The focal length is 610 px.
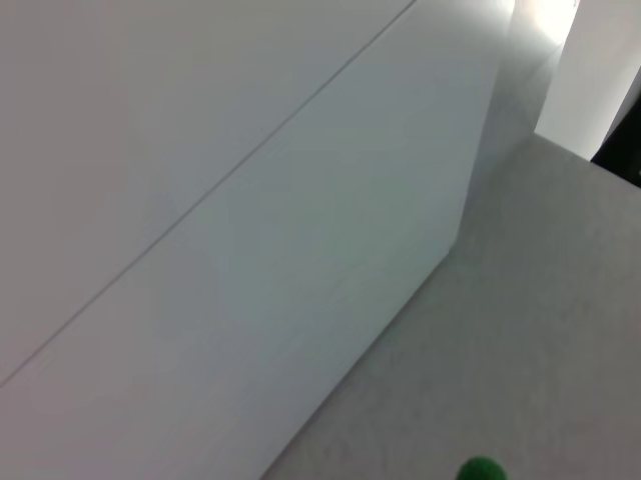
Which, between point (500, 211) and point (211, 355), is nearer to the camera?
point (211, 355)

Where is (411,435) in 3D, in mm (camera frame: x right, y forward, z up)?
(178, 1124, -354)

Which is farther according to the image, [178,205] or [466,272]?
[466,272]

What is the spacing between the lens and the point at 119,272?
470 millimetres

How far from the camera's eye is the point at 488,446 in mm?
1103

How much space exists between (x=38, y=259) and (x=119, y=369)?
155 millimetres

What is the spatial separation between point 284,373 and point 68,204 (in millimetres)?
520

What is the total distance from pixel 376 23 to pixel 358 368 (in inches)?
30.91

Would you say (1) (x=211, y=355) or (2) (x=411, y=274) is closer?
(1) (x=211, y=355)

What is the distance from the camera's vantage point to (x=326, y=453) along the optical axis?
1114mm

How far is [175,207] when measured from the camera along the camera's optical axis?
0.481m

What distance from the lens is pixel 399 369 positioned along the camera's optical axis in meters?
1.200

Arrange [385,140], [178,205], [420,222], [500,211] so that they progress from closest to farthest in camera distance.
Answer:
[178,205]
[385,140]
[420,222]
[500,211]

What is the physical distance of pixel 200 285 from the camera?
1.854 ft

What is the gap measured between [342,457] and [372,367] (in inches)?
7.24

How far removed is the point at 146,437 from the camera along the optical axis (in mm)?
632

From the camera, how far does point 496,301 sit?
127.4 centimetres

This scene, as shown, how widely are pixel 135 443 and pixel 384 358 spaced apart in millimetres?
676

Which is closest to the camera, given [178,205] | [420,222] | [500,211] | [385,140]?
[178,205]

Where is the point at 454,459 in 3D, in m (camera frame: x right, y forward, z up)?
(0.250, 1.096, -0.388)

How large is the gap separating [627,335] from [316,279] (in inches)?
30.12

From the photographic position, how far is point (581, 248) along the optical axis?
4.386 ft

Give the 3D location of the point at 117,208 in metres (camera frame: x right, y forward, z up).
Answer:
(-0.140, 0.437, 0.024)
